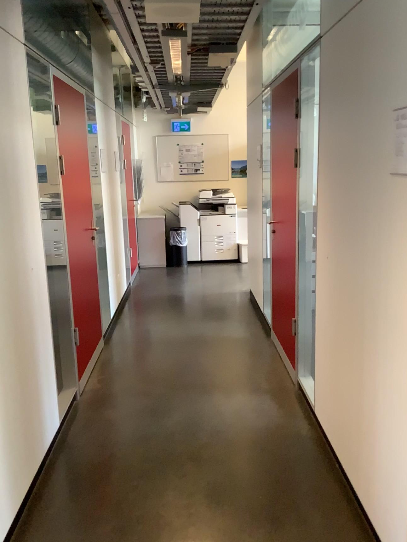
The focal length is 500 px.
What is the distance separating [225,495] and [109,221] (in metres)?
3.13

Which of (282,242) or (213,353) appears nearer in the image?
(282,242)

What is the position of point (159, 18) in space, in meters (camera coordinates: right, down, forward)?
(-0.22, -1.26, 2.48)

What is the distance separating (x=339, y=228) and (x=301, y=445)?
1.25 meters

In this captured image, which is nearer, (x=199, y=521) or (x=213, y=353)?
(x=199, y=521)

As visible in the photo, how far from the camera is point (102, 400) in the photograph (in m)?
3.38

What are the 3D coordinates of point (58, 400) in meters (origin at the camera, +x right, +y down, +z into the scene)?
(-0.91, 0.82, 3.16)

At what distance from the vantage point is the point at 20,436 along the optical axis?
89.0 inches

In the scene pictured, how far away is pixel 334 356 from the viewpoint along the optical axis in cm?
250

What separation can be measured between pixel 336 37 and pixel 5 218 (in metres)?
1.68

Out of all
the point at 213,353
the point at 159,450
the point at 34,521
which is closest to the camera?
the point at 34,521

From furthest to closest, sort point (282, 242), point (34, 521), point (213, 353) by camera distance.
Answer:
point (213, 353) > point (282, 242) > point (34, 521)

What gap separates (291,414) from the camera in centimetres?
310

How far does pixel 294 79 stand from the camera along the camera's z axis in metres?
3.13

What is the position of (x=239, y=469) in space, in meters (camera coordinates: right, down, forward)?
(0.19, 1.02, 2.58)

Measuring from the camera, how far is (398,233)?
168 centimetres

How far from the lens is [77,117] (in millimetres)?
3604

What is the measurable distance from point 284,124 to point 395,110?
1.85 metres

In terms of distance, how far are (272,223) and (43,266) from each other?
1842mm

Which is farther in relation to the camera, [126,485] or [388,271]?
[126,485]

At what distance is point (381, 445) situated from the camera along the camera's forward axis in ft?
6.15

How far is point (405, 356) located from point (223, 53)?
248cm

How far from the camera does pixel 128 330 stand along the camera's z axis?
15.8 feet
